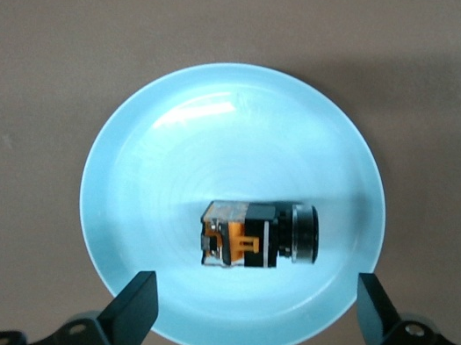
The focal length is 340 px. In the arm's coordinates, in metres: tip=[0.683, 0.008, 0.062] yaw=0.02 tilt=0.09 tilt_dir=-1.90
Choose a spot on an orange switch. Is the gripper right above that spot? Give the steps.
Orange switch: at (259, 235)
Where the gripper would land: (261, 266)
Error right in the image ≈ -0.001 m
Error up in the image ≈ 0.018 m
Image right, in the arm's axes = (cos(yaw), sin(yaw)) = (cos(0.02), sin(0.02)) = (1.000, 0.020)
Image up, in the arm's axes = (-sin(yaw), cos(yaw)) = (-0.020, 1.000)
Move = error right · image right + error up · image up = -0.001 · (1.000, 0.020) + 0.018 · (-0.020, 1.000) = (-0.001, 0.018) m
Target = tip + move = (0.683, 0.008) + (-0.001, 0.018) = (0.682, 0.026) m
Distance to move = √((-0.001)² + 0.018²) = 0.018 m
Lined up (within 0.02 m)? 0.018 < 0.02, so yes
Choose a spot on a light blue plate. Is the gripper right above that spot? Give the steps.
Light blue plate: at (232, 97)
Where the gripper would land: (261, 266)
Error right in the image ≈ -0.016 m
Error up in the image ≈ 0.093 m
Image right, in the arm's axes = (cos(yaw), sin(yaw)) = (cos(0.02), sin(0.02)) = (1.000, 0.020)
Image up, in the arm's axes = (-sin(yaw), cos(yaw)) = (-0.020, 1.000)
Move = error right · image right + error up · image up = -0.016 · (1.000, 0.020) + 0.093 · (-0.020, 1.000) = (-0.018, 0.093) m
Target = tip + move = (0.683, 0.008) + (-0.018, 0.093) = (0.665, 0.101) m
Distance to move = √((-0.018)² + 0.093²) = 0.095 m
Lined up (within 0.02 m)? 0.095 ≥ 0.02, so no
